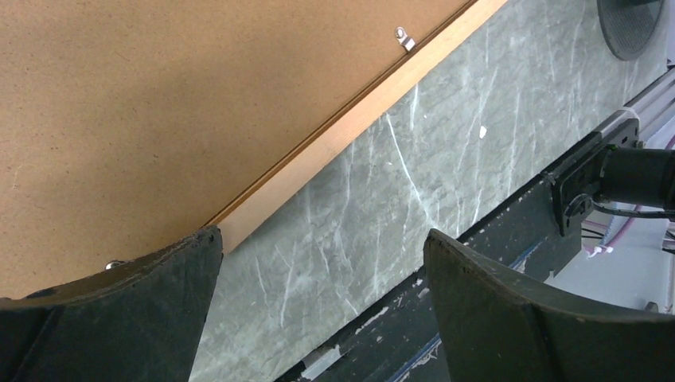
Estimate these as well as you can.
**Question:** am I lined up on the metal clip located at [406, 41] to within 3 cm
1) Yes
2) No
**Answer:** 2)

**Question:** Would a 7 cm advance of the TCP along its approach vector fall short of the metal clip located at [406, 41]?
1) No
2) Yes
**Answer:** 2)

